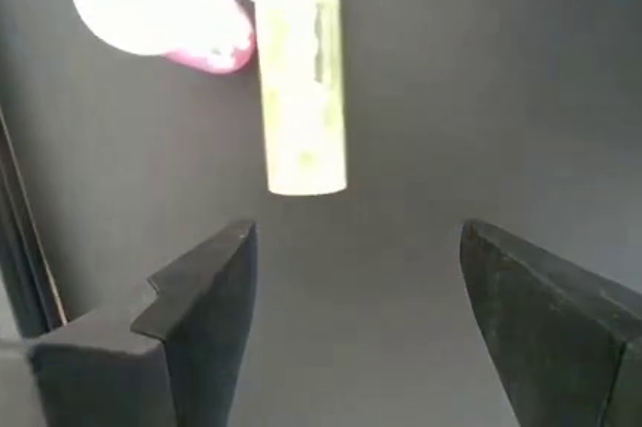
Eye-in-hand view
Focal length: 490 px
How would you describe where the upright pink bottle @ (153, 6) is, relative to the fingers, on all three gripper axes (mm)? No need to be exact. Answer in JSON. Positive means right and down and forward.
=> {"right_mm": -39, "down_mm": -52, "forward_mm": -5}
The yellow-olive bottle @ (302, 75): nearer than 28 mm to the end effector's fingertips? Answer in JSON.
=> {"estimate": false}
